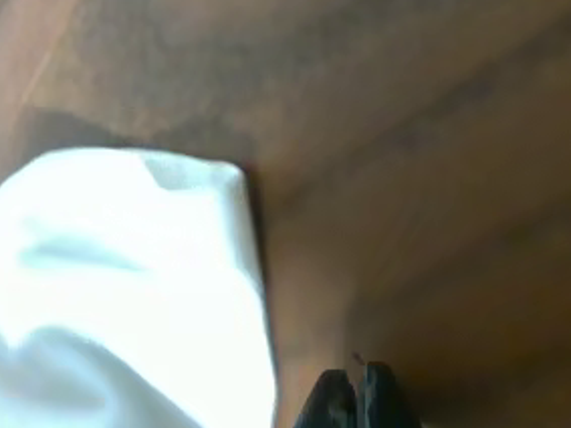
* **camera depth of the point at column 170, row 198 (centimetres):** 11
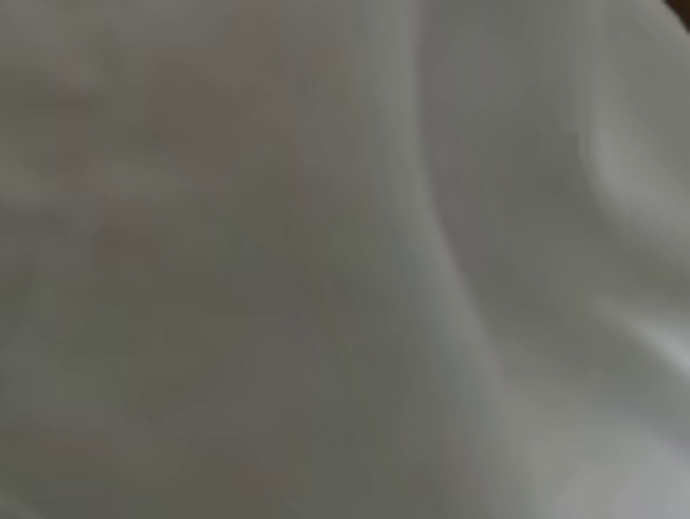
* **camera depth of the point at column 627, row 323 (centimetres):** 12
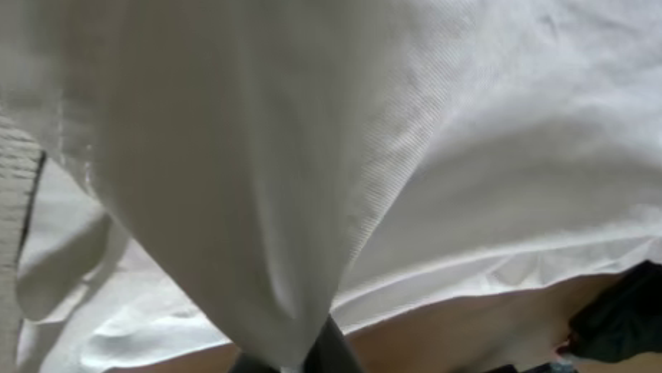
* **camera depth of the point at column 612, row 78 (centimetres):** 20
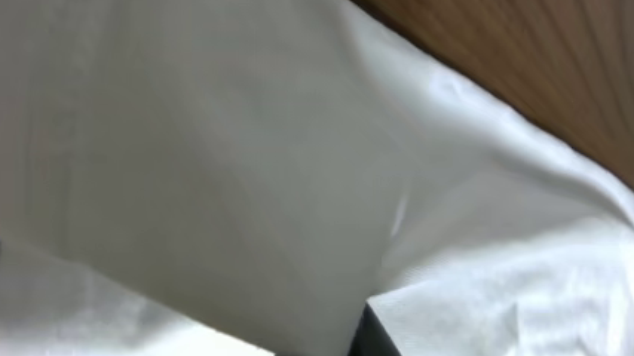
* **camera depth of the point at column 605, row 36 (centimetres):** 21
